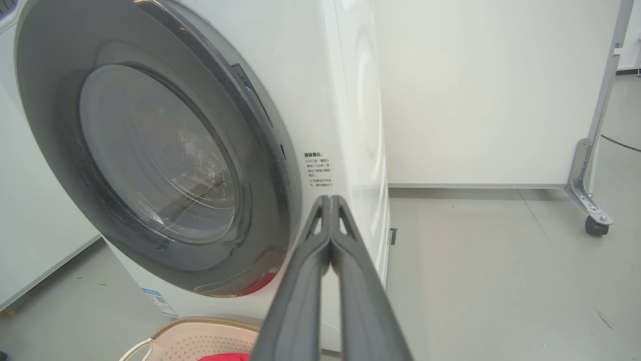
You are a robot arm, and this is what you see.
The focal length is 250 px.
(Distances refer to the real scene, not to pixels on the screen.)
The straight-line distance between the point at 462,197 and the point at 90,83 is 104.5 centimeters.
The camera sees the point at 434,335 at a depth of 51.6 centimeters.
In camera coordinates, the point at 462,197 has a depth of 91.8 centimeters.
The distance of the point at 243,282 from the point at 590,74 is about 91.9 centimeters.
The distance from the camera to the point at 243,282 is 38.9 centimeters.
